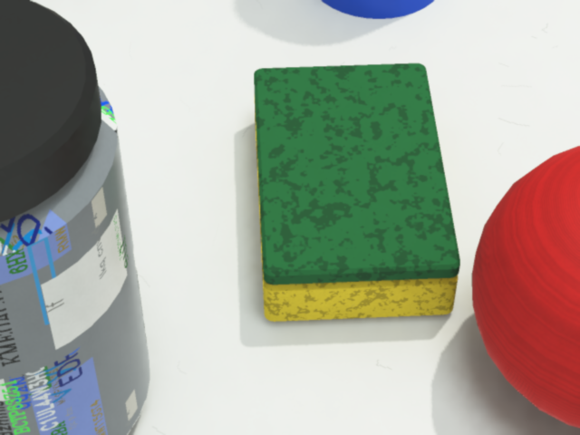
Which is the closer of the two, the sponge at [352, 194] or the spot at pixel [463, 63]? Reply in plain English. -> From the camera's viewpoint, the closer of the sponge at [352, 194] and the spot at pixel [463, 63] is the sponge at [352, 194].
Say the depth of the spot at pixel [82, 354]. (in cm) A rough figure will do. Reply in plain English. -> The depth of the spot at pixel [82, 354] is 31 centimeters.
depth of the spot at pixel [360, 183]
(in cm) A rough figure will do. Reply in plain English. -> The spot at pixel [360, 183] has a depth from the camera of 39 centimeters.
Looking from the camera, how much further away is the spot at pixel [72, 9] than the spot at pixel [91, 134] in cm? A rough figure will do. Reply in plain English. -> In this image, the spot at pixel [72, 9] is behind the spot at pixel [91, 134] by roughly 20 centimeters.
